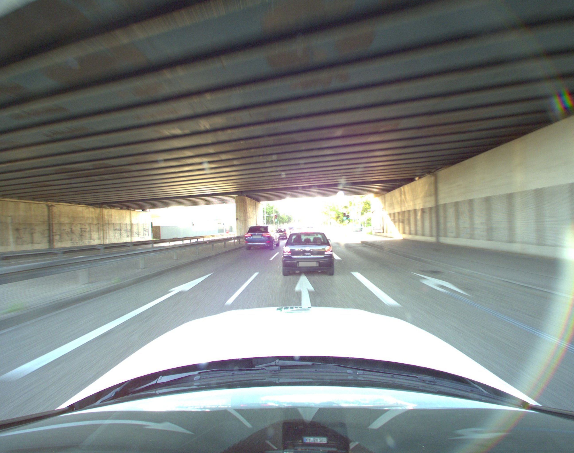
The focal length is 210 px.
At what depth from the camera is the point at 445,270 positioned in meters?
7.16

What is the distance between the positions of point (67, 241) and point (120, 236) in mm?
6609

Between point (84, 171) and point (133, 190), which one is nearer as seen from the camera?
point (84, 171)

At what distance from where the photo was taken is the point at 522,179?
8191 millimetres

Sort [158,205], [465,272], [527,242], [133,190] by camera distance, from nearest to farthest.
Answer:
[465,272], [527,242], [133,190], [158,205]

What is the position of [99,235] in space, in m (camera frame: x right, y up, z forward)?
(-24.02, -1.28, 26.88)

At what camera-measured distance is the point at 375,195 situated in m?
27.7

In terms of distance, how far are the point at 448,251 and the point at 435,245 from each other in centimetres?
249

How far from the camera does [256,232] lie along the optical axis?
1404cm

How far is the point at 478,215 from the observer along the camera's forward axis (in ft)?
34.1

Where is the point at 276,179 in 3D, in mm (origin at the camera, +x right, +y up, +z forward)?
(-1098, 3466, 16615)

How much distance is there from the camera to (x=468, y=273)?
645 centimetres

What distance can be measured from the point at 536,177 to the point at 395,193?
1283 cm

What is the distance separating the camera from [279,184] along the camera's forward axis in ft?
60.7

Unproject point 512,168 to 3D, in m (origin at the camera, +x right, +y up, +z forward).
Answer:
(8.84, 2.22, 8.55)

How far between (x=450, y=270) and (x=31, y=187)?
26.2m

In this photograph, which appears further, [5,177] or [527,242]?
[5,177]

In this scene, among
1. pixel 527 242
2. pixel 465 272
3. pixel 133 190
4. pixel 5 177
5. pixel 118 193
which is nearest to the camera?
pixel 465 272

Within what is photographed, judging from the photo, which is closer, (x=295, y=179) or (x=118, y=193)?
(x=295, y=179)

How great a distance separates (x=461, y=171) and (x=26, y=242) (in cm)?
3507

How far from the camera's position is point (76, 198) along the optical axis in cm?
2159

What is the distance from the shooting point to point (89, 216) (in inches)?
1014

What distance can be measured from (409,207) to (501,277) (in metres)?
13.3
